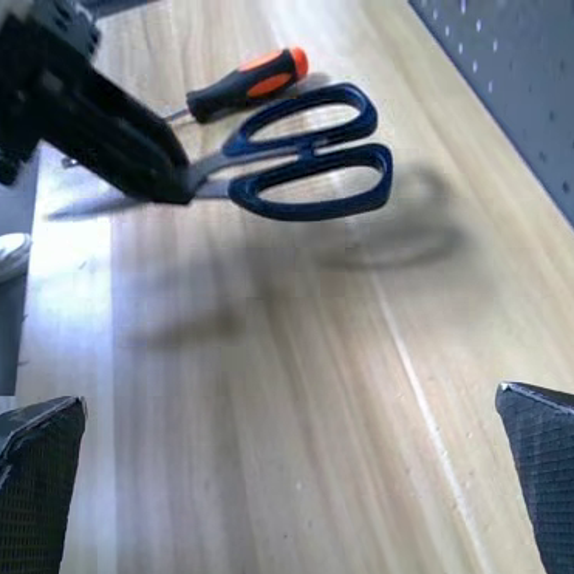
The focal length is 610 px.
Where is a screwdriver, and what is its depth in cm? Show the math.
Location: (242, 85)
Opposite edges: (190, 115), (305, 57)
Span in the image = √((305 − 190)² + (115 − 57)²) = 129 px
Physical span ≈ 8.5 cm
Distance = focal length × physical span ÷ span in the image = 610 × 8.5 ÷ 129 = 40.2 cm
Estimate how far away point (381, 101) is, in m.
0.382
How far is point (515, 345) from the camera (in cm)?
26.0
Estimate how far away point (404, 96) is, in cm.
37.9
